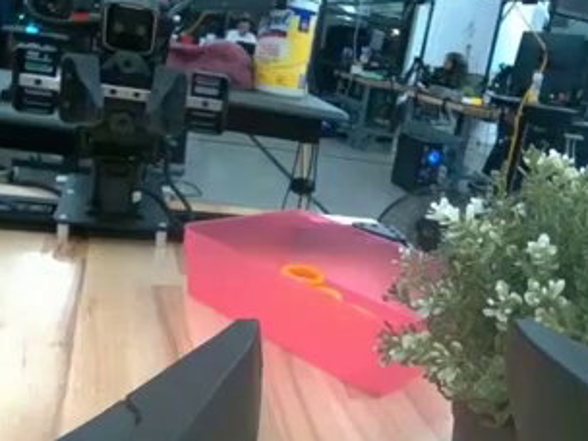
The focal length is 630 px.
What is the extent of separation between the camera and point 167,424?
0.222ft

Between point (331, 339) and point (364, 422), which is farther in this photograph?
point (331, 339)

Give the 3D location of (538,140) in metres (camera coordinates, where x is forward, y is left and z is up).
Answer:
(4.486, -1.785, 0.582)

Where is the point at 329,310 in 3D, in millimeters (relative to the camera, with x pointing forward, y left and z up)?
(501, -29, -72)

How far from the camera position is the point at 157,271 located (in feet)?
2.159

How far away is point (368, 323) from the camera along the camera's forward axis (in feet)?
1.570

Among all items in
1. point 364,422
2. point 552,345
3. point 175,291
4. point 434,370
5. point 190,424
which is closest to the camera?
point 190,424

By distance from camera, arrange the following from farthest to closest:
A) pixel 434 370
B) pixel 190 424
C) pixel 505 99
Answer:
pixel 505 99 > pixel 434 370 > pixel 190 424

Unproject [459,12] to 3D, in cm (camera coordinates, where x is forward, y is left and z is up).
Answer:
(537.1, -142.9, 178.3)

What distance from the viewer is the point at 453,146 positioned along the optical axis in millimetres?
4903

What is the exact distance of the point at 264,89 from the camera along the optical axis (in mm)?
1215

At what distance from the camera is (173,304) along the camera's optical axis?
0.592 metres

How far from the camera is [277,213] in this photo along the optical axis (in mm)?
711

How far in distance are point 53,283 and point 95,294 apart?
44 millimetres

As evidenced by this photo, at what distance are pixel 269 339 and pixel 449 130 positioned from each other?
484.5 centimetres

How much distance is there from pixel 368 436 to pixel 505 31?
5.456 meters

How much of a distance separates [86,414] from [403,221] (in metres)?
2.738

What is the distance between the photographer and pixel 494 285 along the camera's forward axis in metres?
0.297

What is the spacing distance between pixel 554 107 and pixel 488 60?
1170 mm

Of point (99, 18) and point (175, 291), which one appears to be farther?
point (175, 291)

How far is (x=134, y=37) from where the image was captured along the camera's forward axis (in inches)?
22.63

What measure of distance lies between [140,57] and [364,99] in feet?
16.574

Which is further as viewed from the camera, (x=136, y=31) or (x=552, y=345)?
(x=136, y=31)
